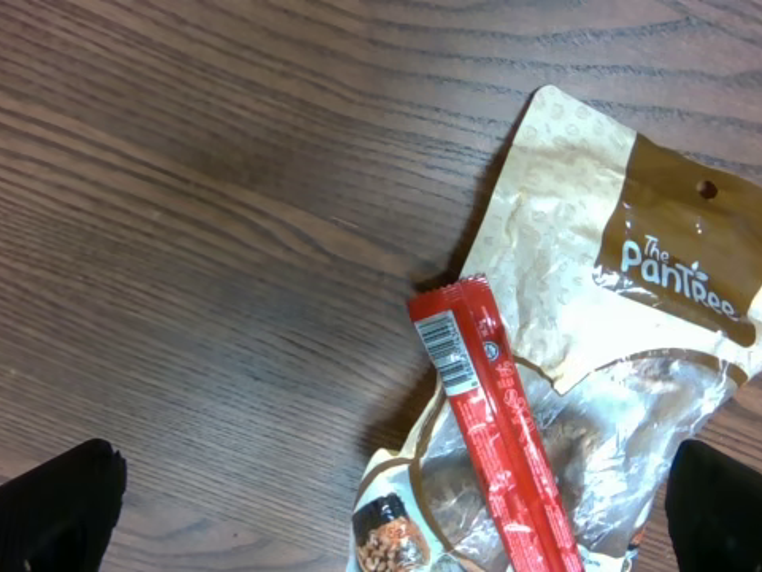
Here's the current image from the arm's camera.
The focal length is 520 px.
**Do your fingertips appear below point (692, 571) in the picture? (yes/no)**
no

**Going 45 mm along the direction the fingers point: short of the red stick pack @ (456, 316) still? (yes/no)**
yes

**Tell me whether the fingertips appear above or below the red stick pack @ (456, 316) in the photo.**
below

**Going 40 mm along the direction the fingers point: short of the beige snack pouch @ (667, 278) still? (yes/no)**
yes

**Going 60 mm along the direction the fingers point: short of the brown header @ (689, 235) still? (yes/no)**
yes

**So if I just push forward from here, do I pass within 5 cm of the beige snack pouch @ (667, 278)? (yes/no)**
no

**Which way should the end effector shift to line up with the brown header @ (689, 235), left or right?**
right

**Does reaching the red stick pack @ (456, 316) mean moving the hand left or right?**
right

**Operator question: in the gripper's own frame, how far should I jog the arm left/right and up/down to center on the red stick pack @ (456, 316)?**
28 mm to the right and 27 mm down

